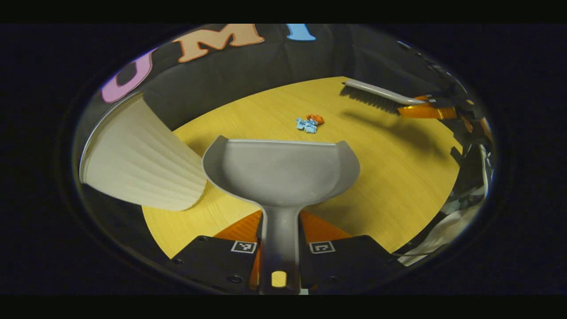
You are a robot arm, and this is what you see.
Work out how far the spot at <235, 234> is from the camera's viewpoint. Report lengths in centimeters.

about 8.5 cm

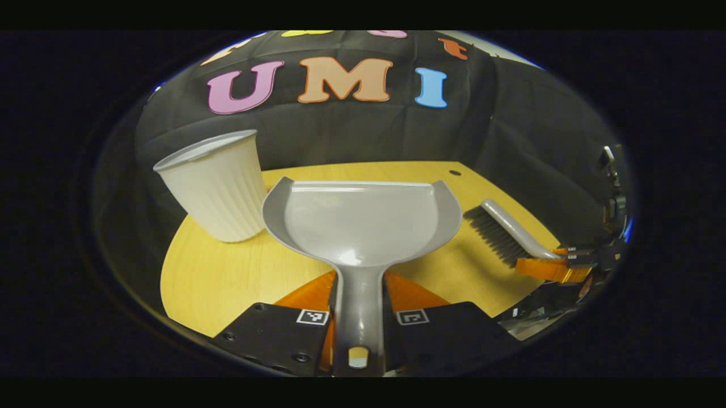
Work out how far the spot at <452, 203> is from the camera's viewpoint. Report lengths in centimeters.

about 17.5 cm

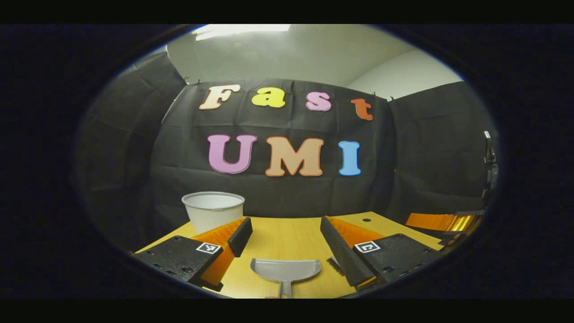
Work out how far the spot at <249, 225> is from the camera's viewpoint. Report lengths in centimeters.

about 13.7 cm

